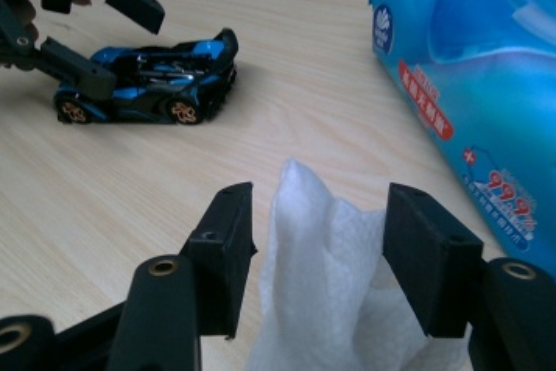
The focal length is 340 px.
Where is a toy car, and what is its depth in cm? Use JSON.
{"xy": [175, 80], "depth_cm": 22.3}
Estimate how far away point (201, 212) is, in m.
0.18
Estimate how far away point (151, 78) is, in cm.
22.7
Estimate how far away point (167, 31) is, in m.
0.33
